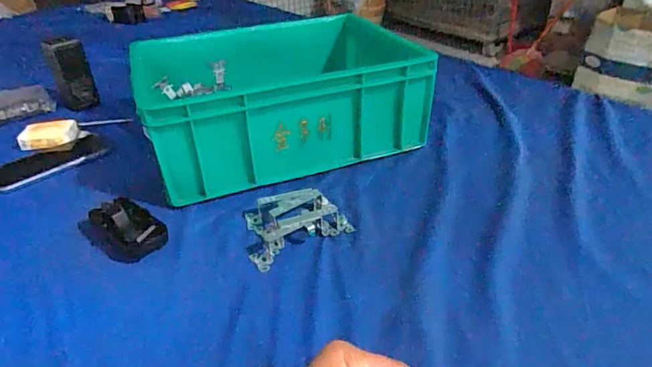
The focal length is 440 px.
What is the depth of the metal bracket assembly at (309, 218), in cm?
52.8
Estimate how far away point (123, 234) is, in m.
0.512
